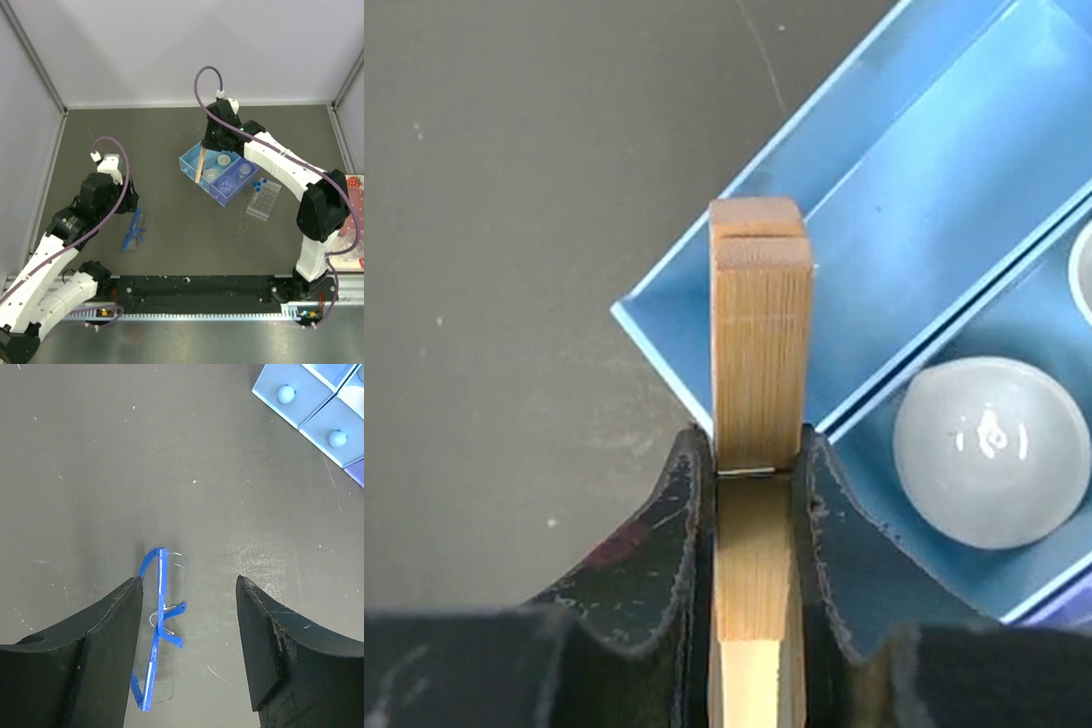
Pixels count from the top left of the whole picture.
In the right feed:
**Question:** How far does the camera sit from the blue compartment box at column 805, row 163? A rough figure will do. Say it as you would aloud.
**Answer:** twenty-seven centimetres

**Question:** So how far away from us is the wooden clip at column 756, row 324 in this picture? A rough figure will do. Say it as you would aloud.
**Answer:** eleven centimetres

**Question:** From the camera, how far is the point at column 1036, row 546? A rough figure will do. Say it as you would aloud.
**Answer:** twenty-seven centimetres

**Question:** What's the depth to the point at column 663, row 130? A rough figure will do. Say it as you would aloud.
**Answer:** thirty-three centimetres

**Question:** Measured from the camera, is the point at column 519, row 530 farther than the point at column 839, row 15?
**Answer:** yes

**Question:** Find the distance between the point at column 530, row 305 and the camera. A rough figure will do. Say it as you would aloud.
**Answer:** thirty-seven centimetres

